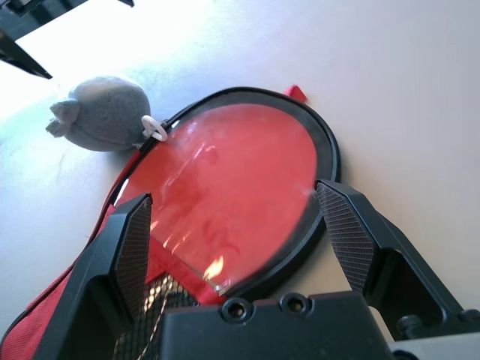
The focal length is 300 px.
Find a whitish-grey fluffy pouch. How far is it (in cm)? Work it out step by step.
Pixel: (99, 118)
Opposite edges: (92, 149), (106, 76)
Size in pixels = sqrt((106 - 92)**2 + (149 - 76)**2) = 74 px
True size ~ 6.4 cm
Depth = focal length * true size / size in pixels = 300 * 6.4 / 74 = 25.9 cm
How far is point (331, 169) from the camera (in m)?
0.201
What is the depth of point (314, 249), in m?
0.188
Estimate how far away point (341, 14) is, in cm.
29.5
